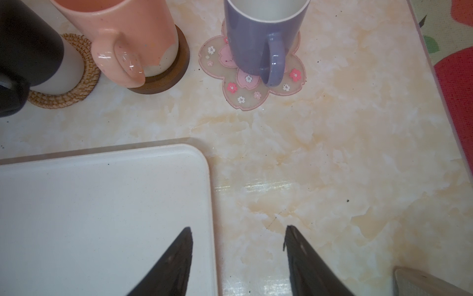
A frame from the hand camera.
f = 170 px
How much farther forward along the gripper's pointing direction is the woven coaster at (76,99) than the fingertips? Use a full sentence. The forward distance from the fingertips along the gripper's axis to the woven coaster at (76,99) is 15.9 cm.
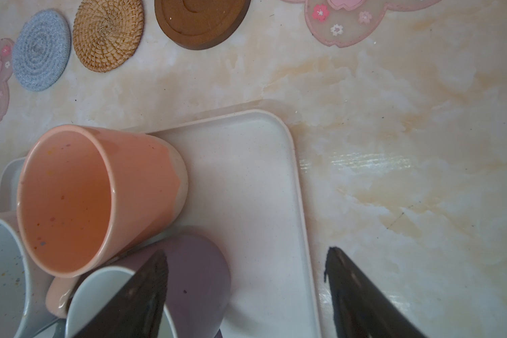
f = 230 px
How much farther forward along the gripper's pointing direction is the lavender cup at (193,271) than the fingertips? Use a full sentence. The forward distance from the fingertips along the gripper's axis to the lavender cup at (193,271) is 4.0 cm.
